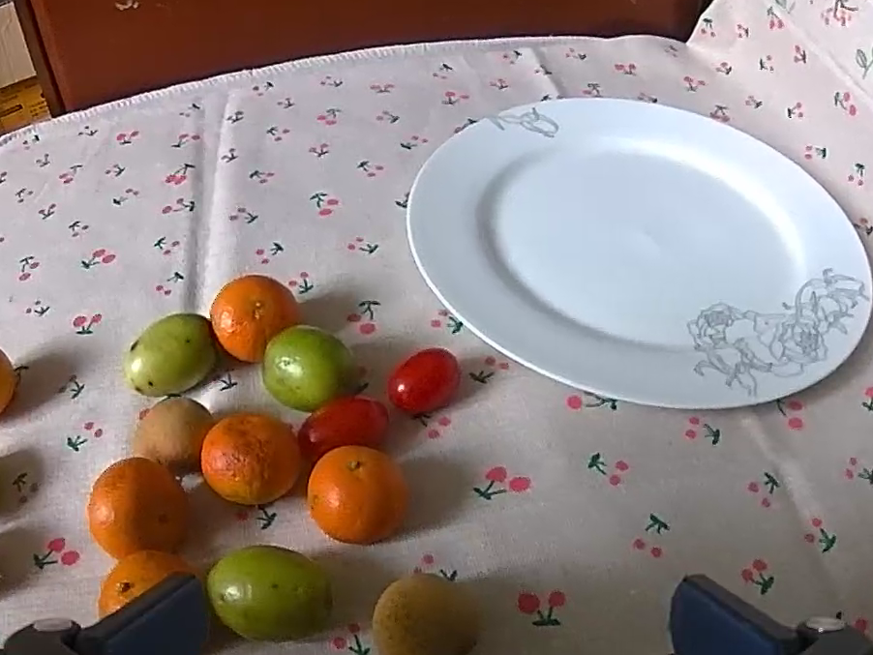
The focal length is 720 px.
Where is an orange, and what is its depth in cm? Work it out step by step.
Pixel: (357, 492)
Edges: (306, 495), (407, 495)
Size in the image = 407 - 306 = 101 px
Real size ≈ 3.0 cm
Depth = focal length × real size / size in the image = 720 × 3.0 / 101 = 21.4 cm
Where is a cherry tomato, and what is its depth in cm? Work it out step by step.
Pixel: (422, 380)
Edges: (388, 400), (458, 365)
Size in the image = √((458 - 388)² + (400 - 365)²) = 78 px
Real size ≈ 2.6 cm
Depth = focal length × real size / size in the image = 720 × 2.6 / 78 = 24.0 cm
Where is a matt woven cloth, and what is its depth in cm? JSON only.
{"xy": [643, 632], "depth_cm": 19.5}
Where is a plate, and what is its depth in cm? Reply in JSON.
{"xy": [643, 147], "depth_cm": 33.4}
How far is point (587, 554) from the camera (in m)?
0.211
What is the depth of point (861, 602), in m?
0.193
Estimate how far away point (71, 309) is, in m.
0.288
